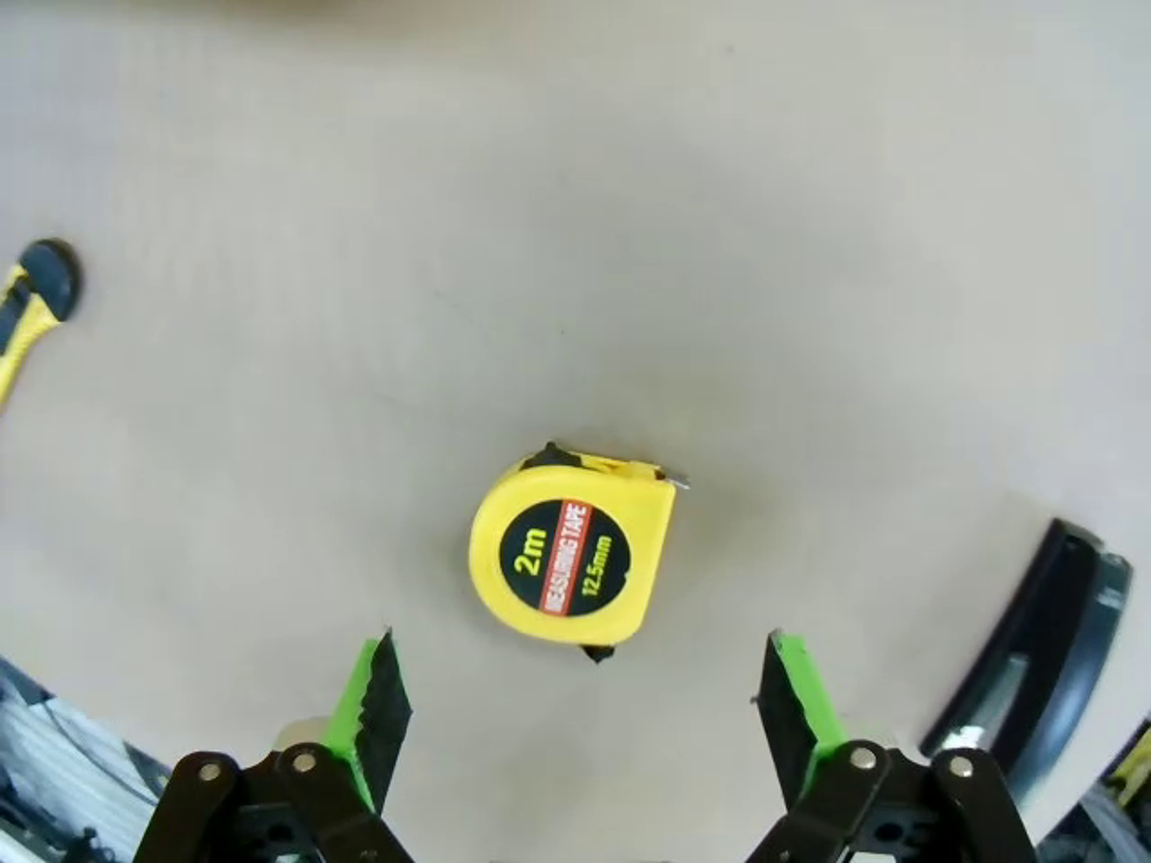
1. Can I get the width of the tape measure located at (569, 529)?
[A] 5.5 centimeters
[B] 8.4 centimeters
A
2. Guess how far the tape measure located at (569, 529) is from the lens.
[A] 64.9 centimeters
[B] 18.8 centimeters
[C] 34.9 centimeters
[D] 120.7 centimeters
B
